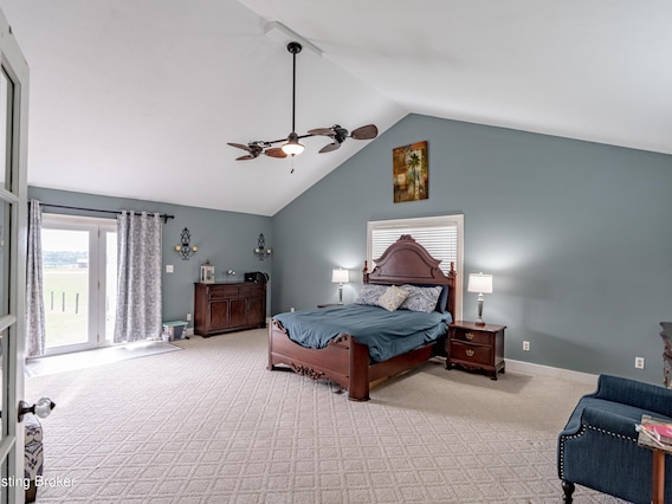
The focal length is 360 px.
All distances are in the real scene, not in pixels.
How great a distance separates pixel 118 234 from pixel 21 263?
5149 millimetres

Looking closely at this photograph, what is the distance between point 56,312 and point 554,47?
6405 millimetres

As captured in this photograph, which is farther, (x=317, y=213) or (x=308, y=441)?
(x=317, y=213)

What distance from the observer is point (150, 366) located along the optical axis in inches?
186

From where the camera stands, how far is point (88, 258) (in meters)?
5.43

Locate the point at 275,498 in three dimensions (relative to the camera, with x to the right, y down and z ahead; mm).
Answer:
(-372, 1493, 2195)

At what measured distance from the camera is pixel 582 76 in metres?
2.55

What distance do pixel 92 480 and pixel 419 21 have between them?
3.72m

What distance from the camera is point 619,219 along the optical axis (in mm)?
4198

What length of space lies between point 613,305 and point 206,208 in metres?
6.33

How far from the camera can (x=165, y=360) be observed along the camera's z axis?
197 inches

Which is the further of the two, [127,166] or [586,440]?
[127,166]

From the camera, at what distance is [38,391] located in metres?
3.71

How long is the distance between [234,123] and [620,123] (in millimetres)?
4142

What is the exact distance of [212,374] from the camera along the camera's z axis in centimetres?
440

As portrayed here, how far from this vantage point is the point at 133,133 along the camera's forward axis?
4.36 m

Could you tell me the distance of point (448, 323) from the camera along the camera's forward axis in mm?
5031

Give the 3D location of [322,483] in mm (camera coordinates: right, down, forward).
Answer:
(-92, 1498, 2361)

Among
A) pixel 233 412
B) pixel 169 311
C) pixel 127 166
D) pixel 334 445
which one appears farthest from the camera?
pixel 169 311

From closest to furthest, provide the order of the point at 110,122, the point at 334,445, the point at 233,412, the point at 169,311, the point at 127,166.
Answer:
the point at 334,445 < the point at 233,412 < the point at 110,122 < the point at 127,166 < the point at 169,311

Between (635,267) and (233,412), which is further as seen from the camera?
(635,267)

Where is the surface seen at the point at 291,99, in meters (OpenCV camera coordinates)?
(-0.58, -1.96, 4.70)

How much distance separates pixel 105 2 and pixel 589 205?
5.21 meters
